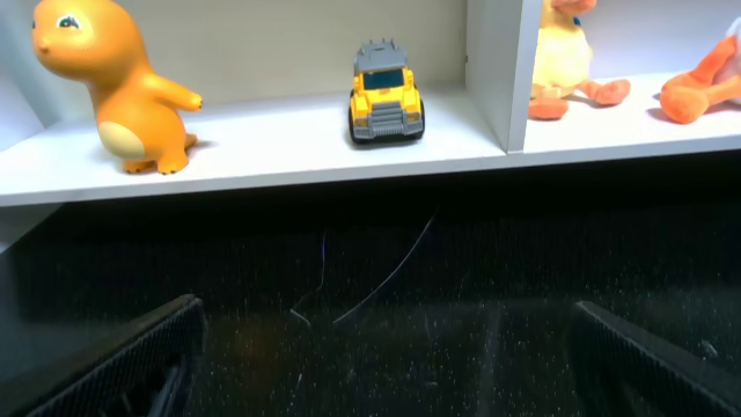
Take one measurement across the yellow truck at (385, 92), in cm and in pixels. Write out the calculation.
Physical size ≈ 5.6 cm
Endpoints: (351, 92), (419, 92)
Apparent size = 419 - 351 = 68 px
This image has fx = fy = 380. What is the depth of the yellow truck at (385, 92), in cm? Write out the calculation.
Depth = focal length * physical size / apparent size = 380 * 5.6 / 68 = 31.3 cm
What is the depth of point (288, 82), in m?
0.46
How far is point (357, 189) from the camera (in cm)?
45.9
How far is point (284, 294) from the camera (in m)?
0.32
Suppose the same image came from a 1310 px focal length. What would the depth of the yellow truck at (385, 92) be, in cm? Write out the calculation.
Depth = focal length * physical size / apparent size = 1310 * 5.6 / 68 = 107.9 cm
